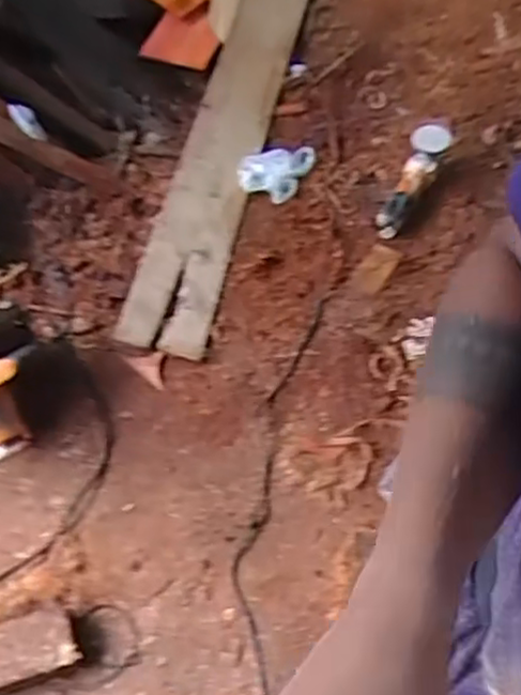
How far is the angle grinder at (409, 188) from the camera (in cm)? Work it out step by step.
Edges: (442, 122), (381, 239)
Real size ≈ 30.5 cm
Apparent size = √((442 - 381)² + (239 - 122)²) = 132 px
Focal length ≈ 760 px
Distance = focal length × real size / apparent size = 760 × 30.5 / 132 = 175.6 cm
